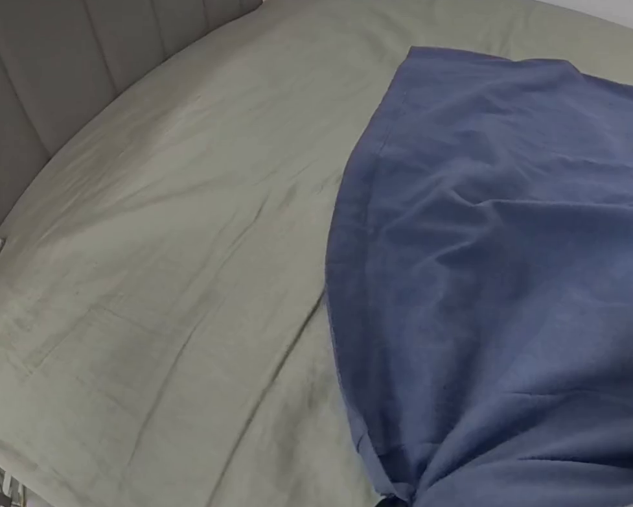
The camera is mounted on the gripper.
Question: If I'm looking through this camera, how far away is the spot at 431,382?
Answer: roughly 135 mm

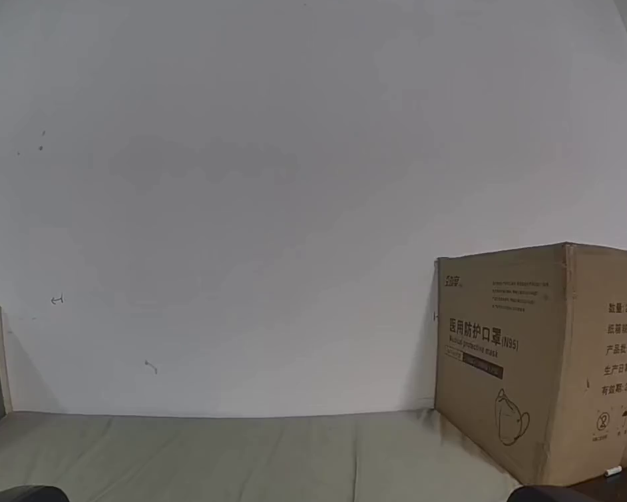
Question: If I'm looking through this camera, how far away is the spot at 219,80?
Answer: roughly 1176 mm

